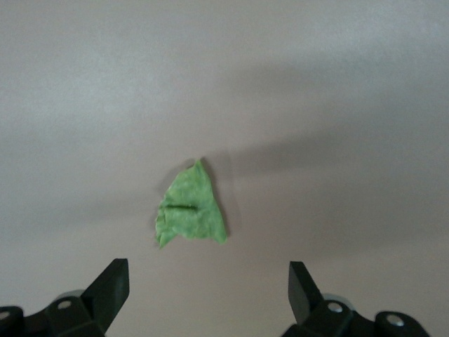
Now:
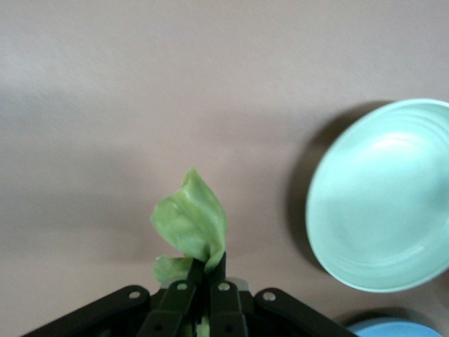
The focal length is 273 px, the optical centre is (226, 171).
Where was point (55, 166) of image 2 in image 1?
[336, 140]
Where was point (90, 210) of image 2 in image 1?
[358, 165]
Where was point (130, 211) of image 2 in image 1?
[385, 161]
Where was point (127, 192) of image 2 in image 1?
[383, 147]
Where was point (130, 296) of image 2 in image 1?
on the gripper
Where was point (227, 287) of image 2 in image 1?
on the gripper
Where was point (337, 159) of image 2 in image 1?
out of view
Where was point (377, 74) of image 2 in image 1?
out of view
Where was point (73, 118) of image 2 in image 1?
[348, 102]
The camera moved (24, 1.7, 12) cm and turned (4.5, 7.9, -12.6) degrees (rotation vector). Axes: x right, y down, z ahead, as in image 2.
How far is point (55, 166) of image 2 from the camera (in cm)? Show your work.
Match in image 1: (336, 140)
Lens distortion: small
Corrected for the turn = (336, 140) rotated by (-4.5, -7.9, 12.6) degrees = (296, 182)
Disparity in x = 296 - 55 = 241 px
Pixels from centre = 296 - 226 = 70 px
Depth = (focal length * move right - pixels from centre * move ahead) / disparity = (273 * 24 - 70 * 12) / 241 = (6552 - 840) / 241 = 5712 / 241 = 23.7 cm
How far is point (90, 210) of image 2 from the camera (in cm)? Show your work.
Match in image 1: (358, 165)
Lens distortion: small
Corrected for the turn = (358, 165) rotated by (-4.5, -7.9, 12.6) degrees = (311, 210)
Disparity in x = 311 - 90 = 221 px
Pixels from centre = 311 - 226 = 85 px
Depth = (focal length * move right - pixels from centre * move ahead) / disparity = (273 * 24 - 85 * 12) / 221 = (6552 - 1020) / 221 = 5532 / 221 = 25.0 cm
